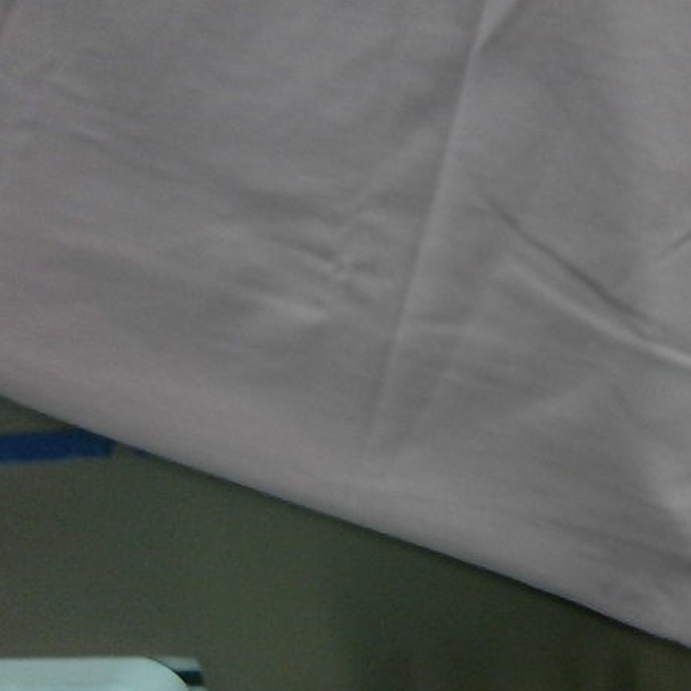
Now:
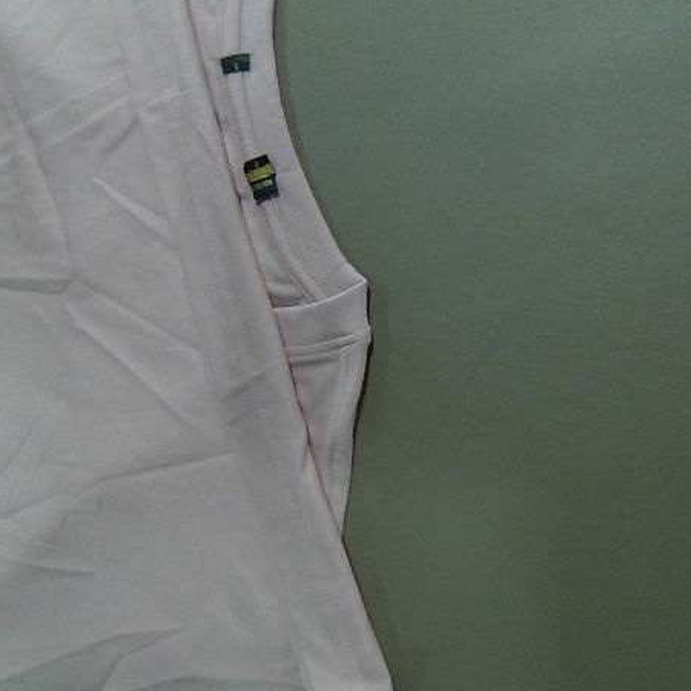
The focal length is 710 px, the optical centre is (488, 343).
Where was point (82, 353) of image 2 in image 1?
out of view
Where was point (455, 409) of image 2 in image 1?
out of view
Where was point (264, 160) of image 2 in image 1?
out of view
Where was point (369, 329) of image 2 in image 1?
out of view
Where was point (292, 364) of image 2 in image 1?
out of view
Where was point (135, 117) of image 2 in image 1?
out of view
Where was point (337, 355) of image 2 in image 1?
out of view
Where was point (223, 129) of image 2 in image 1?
out of view
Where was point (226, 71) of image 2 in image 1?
out of view
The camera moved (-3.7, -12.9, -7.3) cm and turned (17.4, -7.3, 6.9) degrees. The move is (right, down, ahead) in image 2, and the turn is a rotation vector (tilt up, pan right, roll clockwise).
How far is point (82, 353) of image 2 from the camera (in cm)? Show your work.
Match in image 1: out of view, so can't triangulate
Depth ≈ 31.4 cm
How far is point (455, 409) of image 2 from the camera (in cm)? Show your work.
Match in image 1: out of view, so can't triangulate
Depth ≈ 28.0 cm
